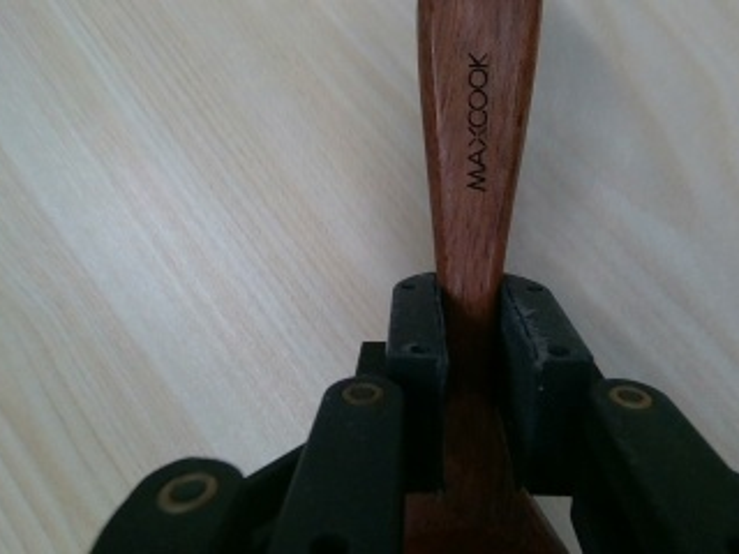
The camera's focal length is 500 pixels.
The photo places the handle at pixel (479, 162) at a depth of 8.6 centimetres.
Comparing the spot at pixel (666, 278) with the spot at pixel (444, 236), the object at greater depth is the spot at pixel (666, 278).
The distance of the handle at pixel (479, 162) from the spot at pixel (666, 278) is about 7.1 centimetres.
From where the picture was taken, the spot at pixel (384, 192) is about 13.4 centimetres away.
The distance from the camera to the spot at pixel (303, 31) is 14.0 centimetres.
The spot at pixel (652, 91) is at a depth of 12.6 centimetres.
